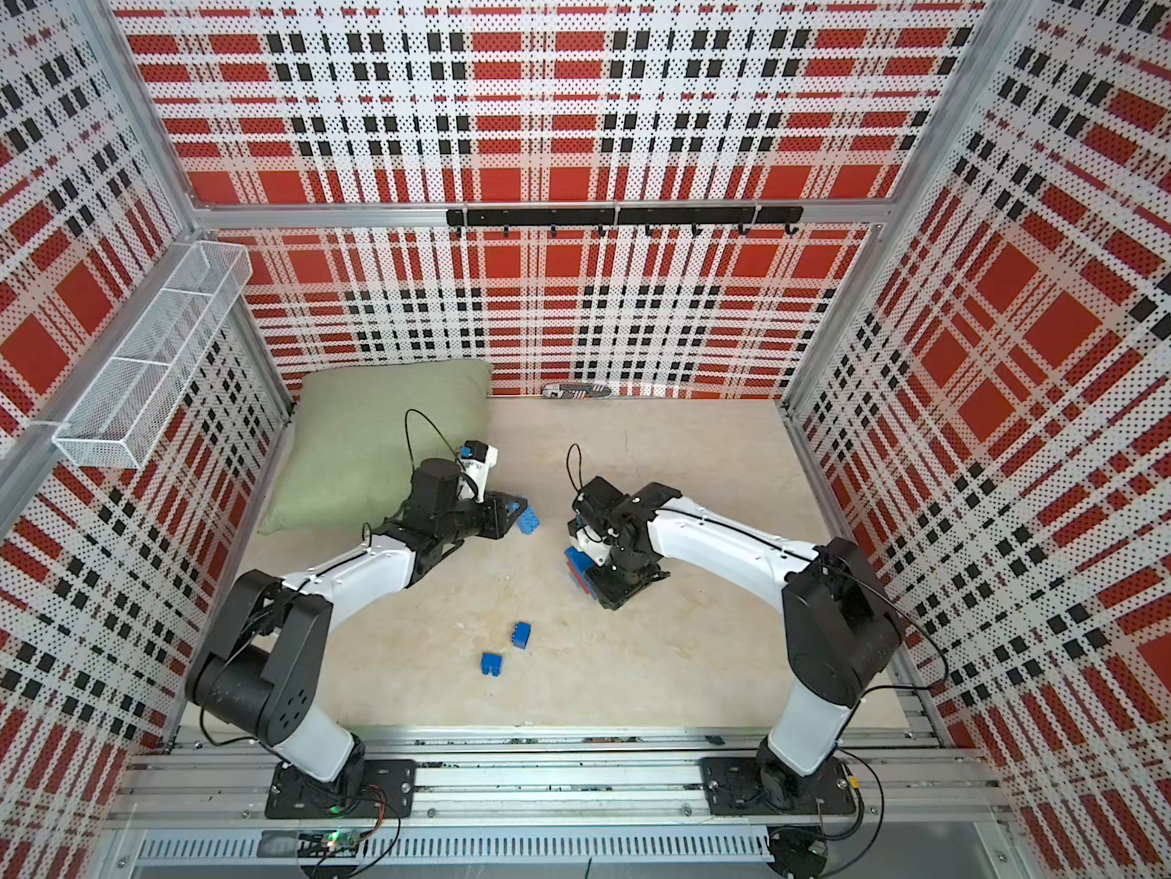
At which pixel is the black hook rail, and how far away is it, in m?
(457, 217), 0.897 m
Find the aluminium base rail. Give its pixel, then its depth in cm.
(483, 804), 74.1 cm
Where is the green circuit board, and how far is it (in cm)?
(313, 842), 73.1 cm
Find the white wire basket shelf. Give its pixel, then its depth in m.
(121, 411), 0.706 m
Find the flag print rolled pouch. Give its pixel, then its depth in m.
(556, 389), 1.234 m
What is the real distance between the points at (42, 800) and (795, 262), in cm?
138.4
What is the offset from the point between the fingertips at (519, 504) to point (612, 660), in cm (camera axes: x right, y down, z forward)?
15.1, 25.1, -2.2
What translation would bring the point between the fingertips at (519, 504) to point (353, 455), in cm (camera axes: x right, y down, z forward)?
-30.2, -8.0, 8.4
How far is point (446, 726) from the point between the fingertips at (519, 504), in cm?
35.6
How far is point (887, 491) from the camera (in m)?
0.968
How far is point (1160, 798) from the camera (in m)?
0.564
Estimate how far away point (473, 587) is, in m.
0.949
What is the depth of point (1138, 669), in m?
0.580
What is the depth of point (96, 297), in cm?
73.8
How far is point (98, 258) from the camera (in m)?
0.730
